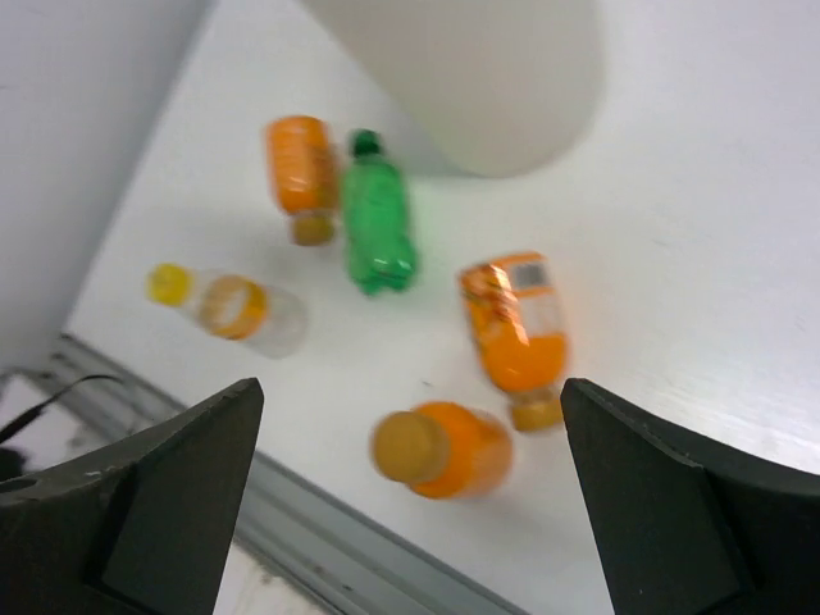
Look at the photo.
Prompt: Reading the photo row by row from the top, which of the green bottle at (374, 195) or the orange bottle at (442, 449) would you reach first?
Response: the green bottle

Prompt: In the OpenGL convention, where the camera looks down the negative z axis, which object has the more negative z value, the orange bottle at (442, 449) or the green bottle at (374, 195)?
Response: the green bottle

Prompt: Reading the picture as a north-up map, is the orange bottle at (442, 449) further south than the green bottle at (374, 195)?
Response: yes

